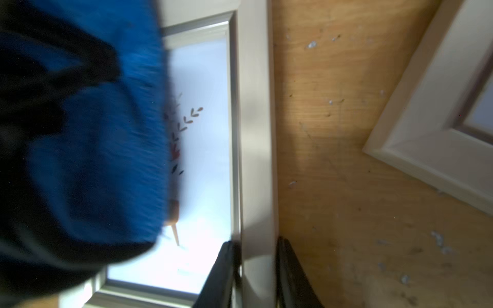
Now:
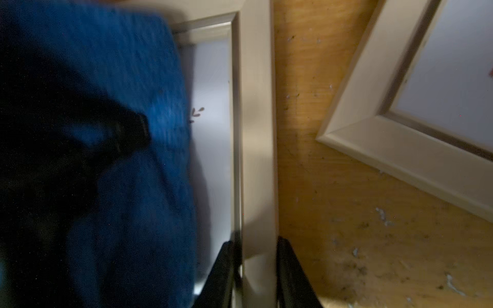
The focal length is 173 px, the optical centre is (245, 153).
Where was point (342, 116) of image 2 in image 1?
[405, 128]
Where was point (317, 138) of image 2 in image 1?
[369, 150]
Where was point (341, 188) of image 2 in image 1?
[390, 206]
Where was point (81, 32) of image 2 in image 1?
moved
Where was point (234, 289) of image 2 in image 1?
moved
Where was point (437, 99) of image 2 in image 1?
out of view
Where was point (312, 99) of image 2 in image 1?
[358, 106]
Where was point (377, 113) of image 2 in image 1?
[449, 126]
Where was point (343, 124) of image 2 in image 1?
[406, 138]
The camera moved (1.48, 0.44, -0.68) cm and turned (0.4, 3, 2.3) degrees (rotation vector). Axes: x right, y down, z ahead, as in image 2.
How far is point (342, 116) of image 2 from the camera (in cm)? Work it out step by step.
In image 1: (405, 128)
Lens distortion: small
Corrected for the turn = (405, 128) rotated by (-0.4, -3, -2.3) degrees = (388, 124)
Shift in x = 388 - 342 = 46 px
Pixels from centre = 388 - 245 = 143 px
Depth = (focal length * move right - pixels from centre * move ahead) / shift = (173 * 1.48 - 143 * (-0.68)) / 46 = (256.04 - (-97.24)) / 46 = 353.28 / 46 = 7.7 cm
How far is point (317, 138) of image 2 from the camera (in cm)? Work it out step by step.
In image 1: (369, 150)
Lens distortion: small
Corrected for the turn = (369, 150) rotated by (-0.4, -3, -2.3) degrees = (356, 147)
Shift in x = 356 - 317 = 39 px
Pixels from centre = 356 - 245 = 111 px
Depth = (focal length * move right - pixels from centre * move ahead) / shift = (173 * 1.48 - 111 * (-0.68)) / 39 = (256.04 - (-75.48)) / 39 = 331.52 / 39 = 8.5 cm
